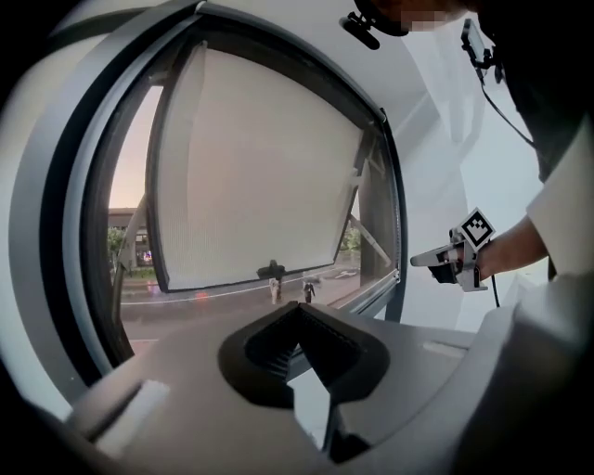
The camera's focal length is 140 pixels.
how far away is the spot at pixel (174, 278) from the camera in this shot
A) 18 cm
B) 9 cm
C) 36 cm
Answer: C
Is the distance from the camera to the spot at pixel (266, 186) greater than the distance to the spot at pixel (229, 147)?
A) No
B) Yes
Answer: B
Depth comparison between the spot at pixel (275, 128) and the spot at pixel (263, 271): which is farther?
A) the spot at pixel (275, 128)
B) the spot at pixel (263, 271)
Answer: B
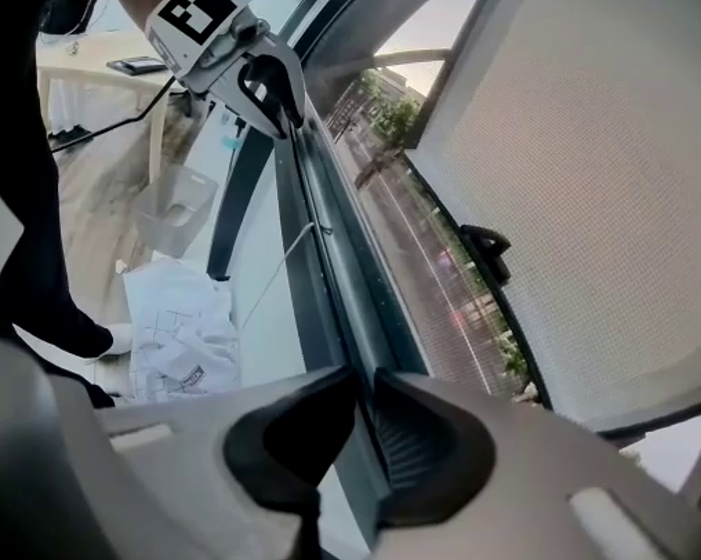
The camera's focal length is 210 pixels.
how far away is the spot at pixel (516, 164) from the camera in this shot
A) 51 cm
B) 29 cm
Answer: B
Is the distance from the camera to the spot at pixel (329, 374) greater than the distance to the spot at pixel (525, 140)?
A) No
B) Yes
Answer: A
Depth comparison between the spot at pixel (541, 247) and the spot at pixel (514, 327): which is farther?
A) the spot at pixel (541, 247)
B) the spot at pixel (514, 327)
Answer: B
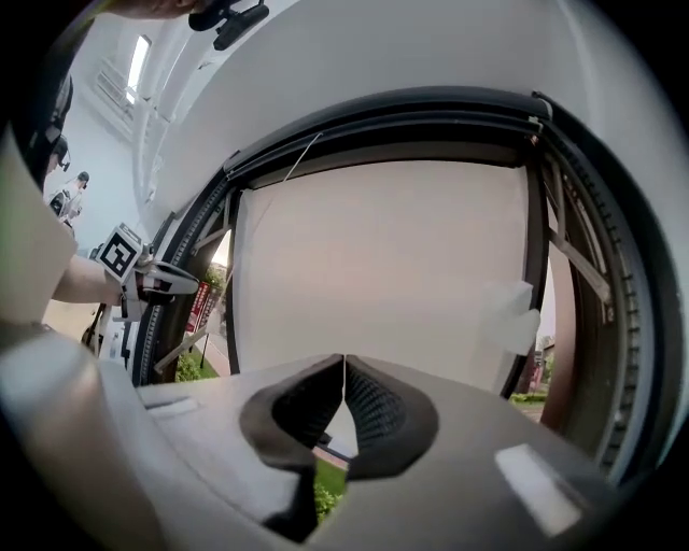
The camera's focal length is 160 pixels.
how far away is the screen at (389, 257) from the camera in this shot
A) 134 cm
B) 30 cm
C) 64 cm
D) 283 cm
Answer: B
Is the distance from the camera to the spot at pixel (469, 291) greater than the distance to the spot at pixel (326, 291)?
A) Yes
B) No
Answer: B
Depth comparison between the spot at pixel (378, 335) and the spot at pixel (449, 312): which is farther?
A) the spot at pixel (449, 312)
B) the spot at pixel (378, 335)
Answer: B
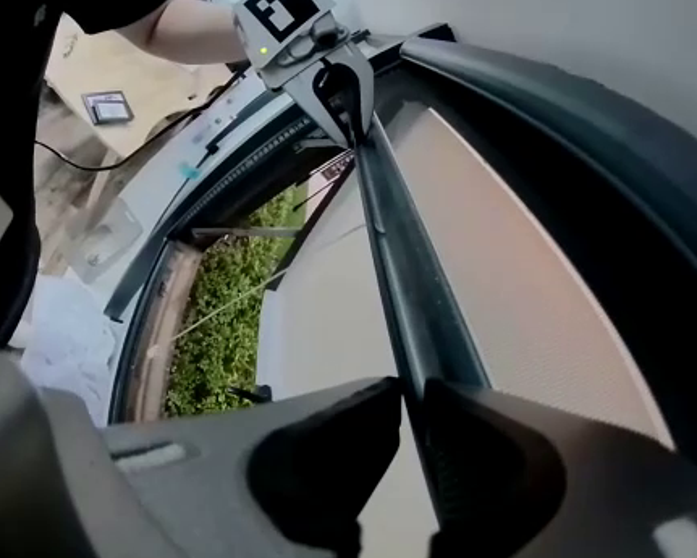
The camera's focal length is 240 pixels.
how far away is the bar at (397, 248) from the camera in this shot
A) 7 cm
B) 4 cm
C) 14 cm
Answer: C
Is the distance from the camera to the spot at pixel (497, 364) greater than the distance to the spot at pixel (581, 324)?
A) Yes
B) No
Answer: A
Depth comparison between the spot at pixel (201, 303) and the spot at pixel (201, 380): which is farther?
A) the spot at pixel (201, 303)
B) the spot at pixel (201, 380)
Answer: A
